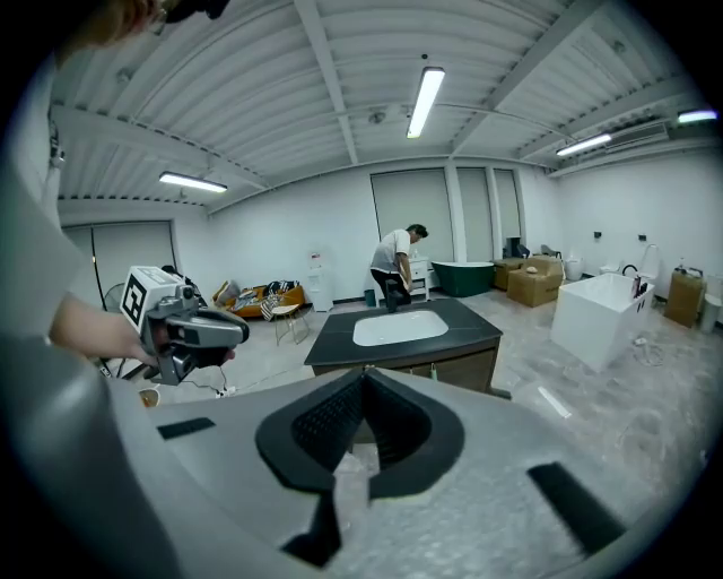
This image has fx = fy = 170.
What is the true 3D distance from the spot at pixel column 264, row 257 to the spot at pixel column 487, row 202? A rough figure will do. 17 feet or so.
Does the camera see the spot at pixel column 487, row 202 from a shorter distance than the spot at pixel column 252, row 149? No
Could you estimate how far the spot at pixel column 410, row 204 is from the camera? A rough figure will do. Estimated at 11 feet.
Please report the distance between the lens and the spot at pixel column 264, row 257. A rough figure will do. I'd say 12 feet.
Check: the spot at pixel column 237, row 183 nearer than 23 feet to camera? Yes
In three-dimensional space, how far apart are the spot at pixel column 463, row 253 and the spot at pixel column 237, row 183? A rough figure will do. Close to 17 feet.
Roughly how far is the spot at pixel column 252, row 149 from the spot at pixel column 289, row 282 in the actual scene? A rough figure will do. Close to 9 feet.
